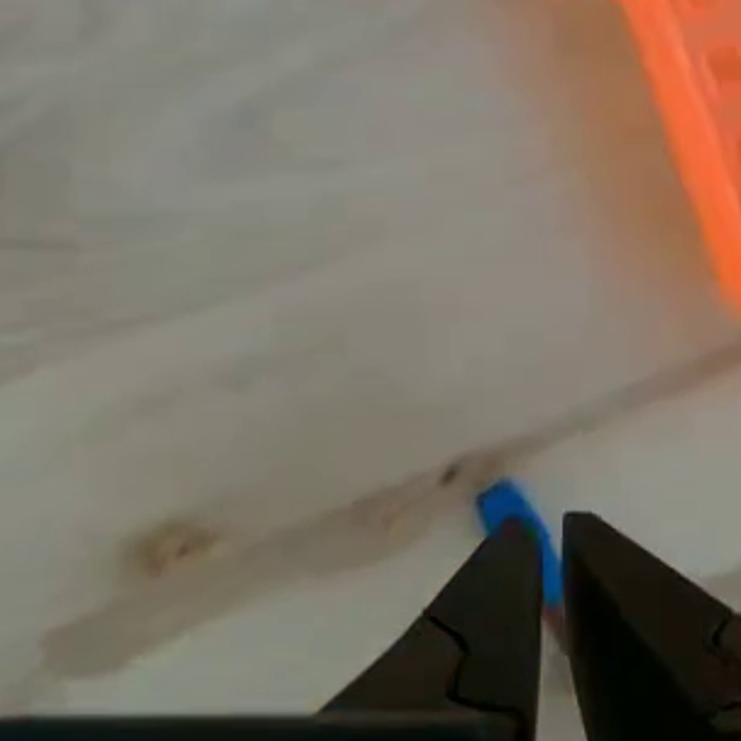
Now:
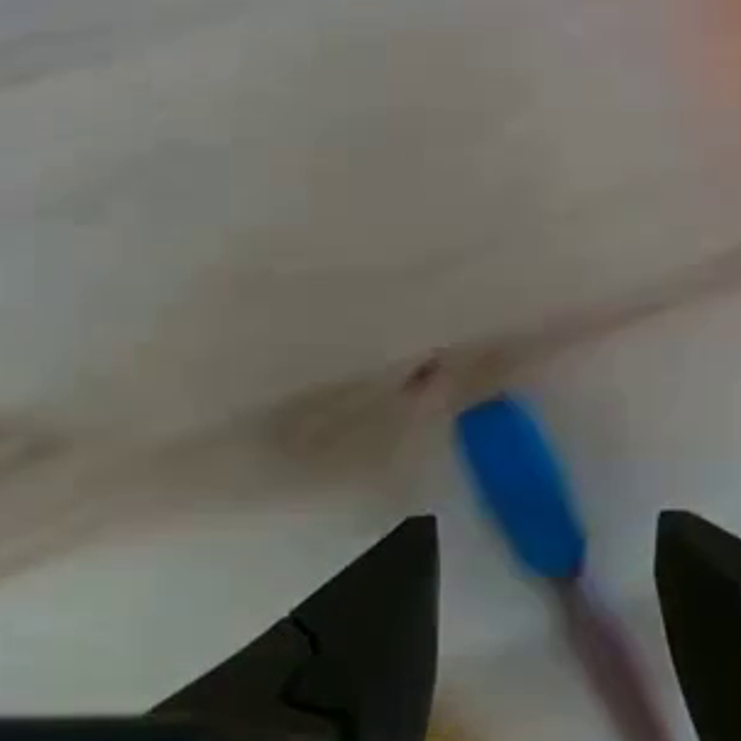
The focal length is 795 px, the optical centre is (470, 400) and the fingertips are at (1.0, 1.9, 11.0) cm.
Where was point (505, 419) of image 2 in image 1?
[506, 496]
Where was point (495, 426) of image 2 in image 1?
[500, 503]
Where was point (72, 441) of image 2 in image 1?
[219, 536]
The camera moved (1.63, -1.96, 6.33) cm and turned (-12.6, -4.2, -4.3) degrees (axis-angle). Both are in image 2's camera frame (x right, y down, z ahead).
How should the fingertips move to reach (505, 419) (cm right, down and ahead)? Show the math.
In image 1: (506, 496)
Lens distortion: small
With the camera's turn undone = (506, 496) rotated by (12.6, 4.2, 4.3) degrees = (564, 325)
Parallax in y = 325 - 419 = -94 px
Pixels from centre = 325 - 400 = -75 px
Depth = (focal length * move down - pixels from centre * move ahead) / parallax = (795 * (-1.96) - (-75) * 6.33) / (-94) = (-1558.2 - (-474.75)) / (-94) = -1083.45 / (-94) = 11.5 cm
Right of the camera = (x - centre x) * depth / focal length = (505 - 470) * 11.5 / 795 = 0.5 cm
Down from the camera = (y - centre y) * depth / focal length = (419 - 400) * 11.5 / 795 = 0.3 cm
From the fingertips = (right, down, depth) - fingertips = (0.5, 0.3, 11.5) - (1.0, 1.9, 11.0) = (-0.5, -1.6, 0.5) cm
If I closed now, would that point be between the fingertips? maybe
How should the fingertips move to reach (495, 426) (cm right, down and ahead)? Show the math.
In image 1: (500, 503)
Lens distortion: small
With the camera's turn undone = (500, 503) rotated by (12.6, 4.2, 4.3) degrees = (557, 332)
Parallax in y = 332 - 426 = -94 px
Pixels from centre = 332 - 400 = -68 px
Depth = (focal length * move down - pixels from centre * move ahead) / parallax = (795 * (-1.96) - (-68) * 6.33) / (-94) = (-1558.2 - (-430.44)) / (-94) = -1127.76 / (-94) = 12.0 cm
Right of the camera = (x - centre x) * depth / focal length = (495 - 470) * 12.0 / 795 = 0.4 cm
Down from the camera = (y - centre y) * depth / focal length = (426 - 400) * 12.0 / 795 = 0.4 cm
From the fingertips = (right, down, depth) - fingertips = (0.4, 0.4, 12.0) - (1.0, 1.9, 11.0) = (-0.6, -1.5, 1.0) cm
If I closed now, would that point be between the fingertips? maybe
